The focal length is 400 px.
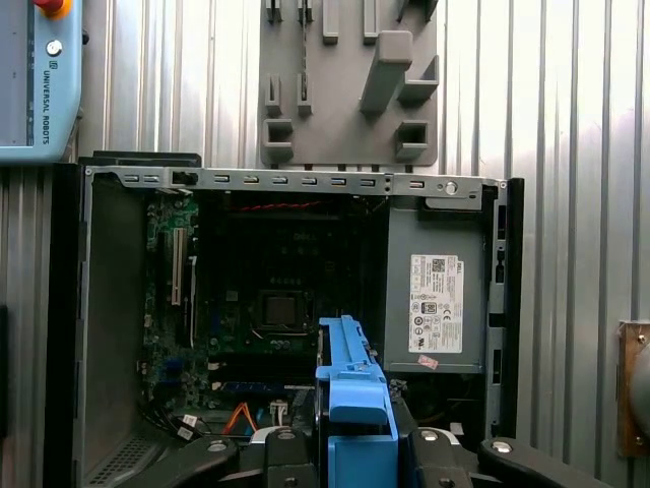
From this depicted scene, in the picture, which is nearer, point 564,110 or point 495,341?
point 495,341

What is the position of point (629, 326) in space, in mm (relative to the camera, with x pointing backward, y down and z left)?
(-469, 92, -359)

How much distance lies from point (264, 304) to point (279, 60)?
0.927ft

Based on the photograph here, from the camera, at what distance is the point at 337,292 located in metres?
0.458

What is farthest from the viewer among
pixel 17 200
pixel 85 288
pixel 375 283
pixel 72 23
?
pixel 17 200

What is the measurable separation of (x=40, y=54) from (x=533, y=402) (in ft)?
2.242

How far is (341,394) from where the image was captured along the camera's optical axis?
12.5 centimetres

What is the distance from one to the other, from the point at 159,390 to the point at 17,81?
14.71 inches

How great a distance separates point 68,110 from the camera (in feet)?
1.407

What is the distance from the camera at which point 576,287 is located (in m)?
0.477

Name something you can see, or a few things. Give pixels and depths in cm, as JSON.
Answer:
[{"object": "grey power-supply box", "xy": [437, 295], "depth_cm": 31.9}]

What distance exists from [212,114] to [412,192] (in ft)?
0.935

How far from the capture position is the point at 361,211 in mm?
455

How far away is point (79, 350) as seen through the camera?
0.303 meters

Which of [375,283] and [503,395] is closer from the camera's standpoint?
[503,395]

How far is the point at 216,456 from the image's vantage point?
3.92 inches

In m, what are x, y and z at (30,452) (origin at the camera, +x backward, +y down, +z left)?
(-0.471, 0.242, 0.348)

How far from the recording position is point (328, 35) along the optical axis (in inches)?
17.89
